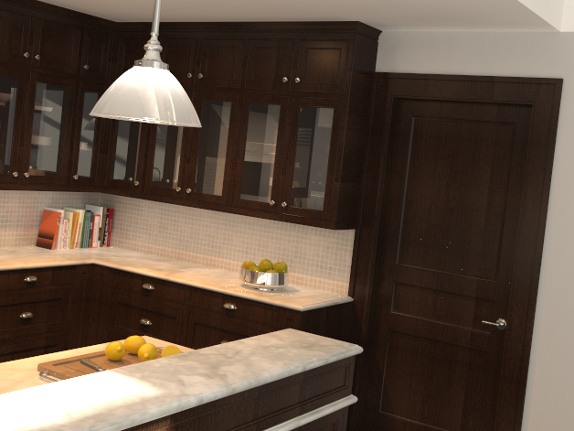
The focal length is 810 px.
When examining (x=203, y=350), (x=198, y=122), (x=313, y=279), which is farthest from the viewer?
(x=313, y=279)

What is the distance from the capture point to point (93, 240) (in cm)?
608

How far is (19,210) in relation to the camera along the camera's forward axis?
569 cm

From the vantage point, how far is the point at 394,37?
16.4 ft

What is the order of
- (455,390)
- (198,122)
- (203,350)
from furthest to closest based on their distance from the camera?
(455,390) → (203,350) → (198,122)

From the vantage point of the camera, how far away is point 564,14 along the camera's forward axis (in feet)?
14.6

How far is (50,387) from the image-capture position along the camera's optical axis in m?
2.09

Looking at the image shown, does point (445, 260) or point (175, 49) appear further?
point (175, 49)

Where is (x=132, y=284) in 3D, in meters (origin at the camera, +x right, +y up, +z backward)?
(-1.03, -0.45, -5.35)

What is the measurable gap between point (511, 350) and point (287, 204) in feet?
5.17

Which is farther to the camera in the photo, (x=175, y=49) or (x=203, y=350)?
(x=175, y=49)

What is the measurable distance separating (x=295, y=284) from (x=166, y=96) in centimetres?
332

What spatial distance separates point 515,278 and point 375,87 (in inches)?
56.6

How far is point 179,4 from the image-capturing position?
4.80 m

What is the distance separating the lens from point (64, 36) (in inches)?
215

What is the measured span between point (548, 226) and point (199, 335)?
85.9 inches

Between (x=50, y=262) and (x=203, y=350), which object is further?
(x=50, y=262)

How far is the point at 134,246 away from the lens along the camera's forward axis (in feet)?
20.2

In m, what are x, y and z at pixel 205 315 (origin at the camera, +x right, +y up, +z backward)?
(-0.51, -0.62, -5.03)

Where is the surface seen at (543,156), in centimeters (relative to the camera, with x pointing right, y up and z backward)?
(142, 33, -451)

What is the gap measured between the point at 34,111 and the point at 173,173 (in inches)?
39.9

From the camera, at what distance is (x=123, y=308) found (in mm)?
5402

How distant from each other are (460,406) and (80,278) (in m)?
2.59
